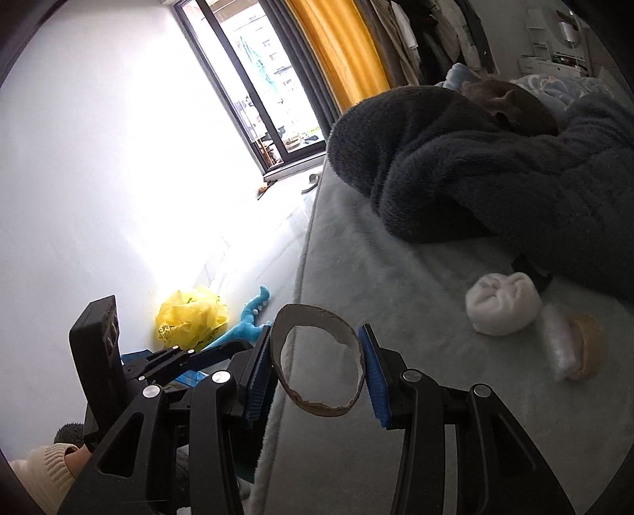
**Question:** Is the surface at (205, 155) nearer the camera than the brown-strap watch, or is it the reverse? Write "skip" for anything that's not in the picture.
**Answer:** skip

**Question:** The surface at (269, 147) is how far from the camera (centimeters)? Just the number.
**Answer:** 214.9

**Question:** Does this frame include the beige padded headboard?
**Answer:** No

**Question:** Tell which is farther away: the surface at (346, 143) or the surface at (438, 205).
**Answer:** surface at (346, 143)

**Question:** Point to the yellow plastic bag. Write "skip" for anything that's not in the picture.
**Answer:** (192, 317)

